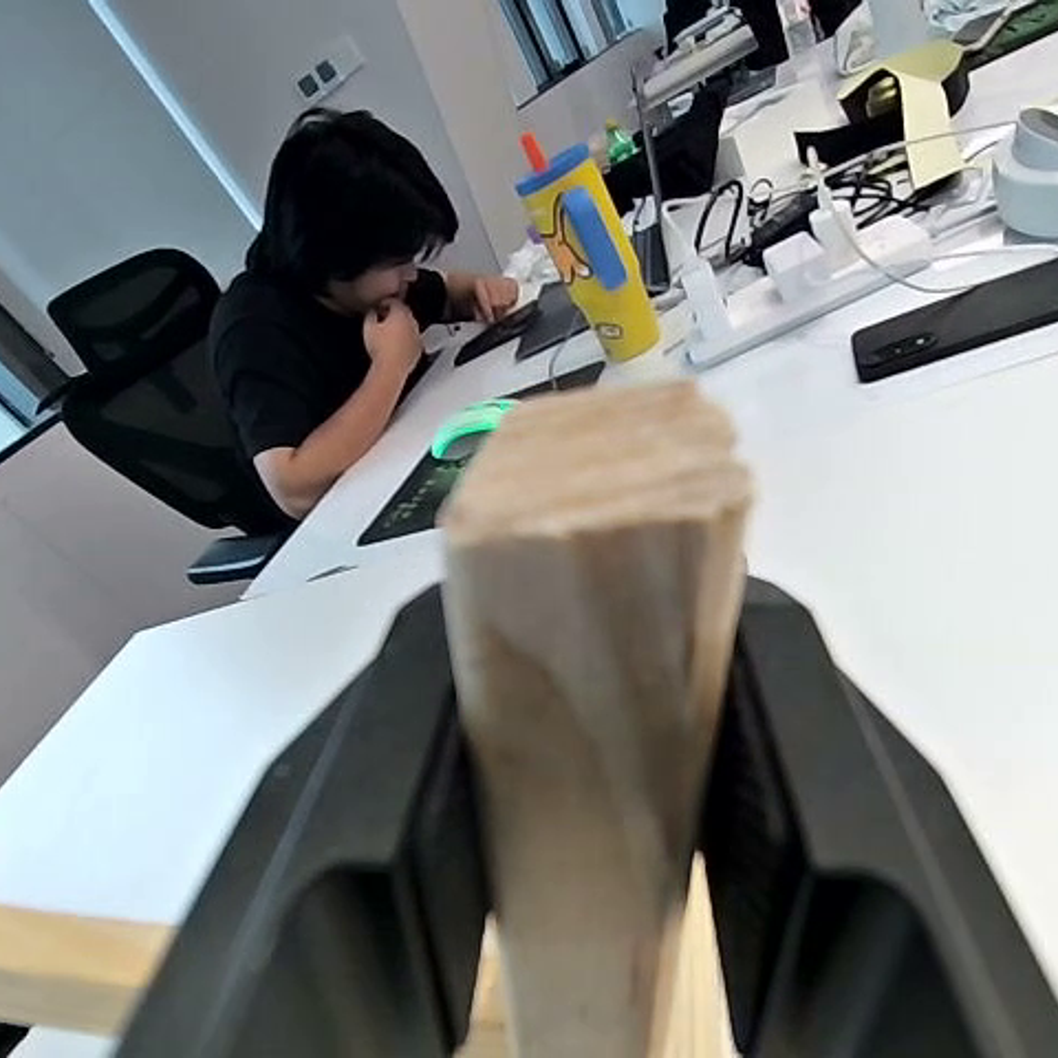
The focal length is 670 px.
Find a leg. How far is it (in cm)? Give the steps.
Location: (594, 642)
Edge pixels: (461, 717), (717, 717)
Size in pixels = 717 - 461 = 256 px
Physical size ≈ 2.4 cm
Depth = focal length * physical size / size in pixels = 670 * 2.4 / 256 = 6.3 cm
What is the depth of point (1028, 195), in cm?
50.9
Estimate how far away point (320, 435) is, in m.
0.961
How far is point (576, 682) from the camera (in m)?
0.062
